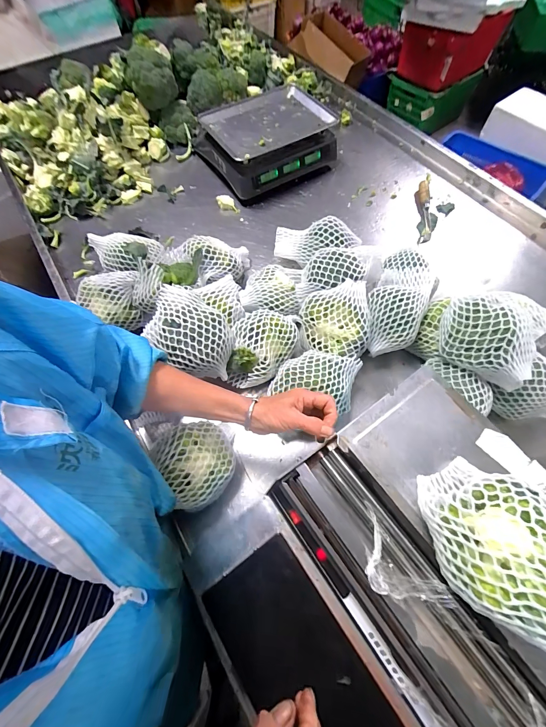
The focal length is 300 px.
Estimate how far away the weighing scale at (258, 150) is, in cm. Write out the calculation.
Edges: (209, 164), (333, 112)
True size: about 40.0 cm
Size in pixels = sqrt((333 - 209)^2 + (164 - 112)^2) = 134 px
Depth = focal length * true size / size in pixels = 300 * 40.0 / 134 = 89.6 cm
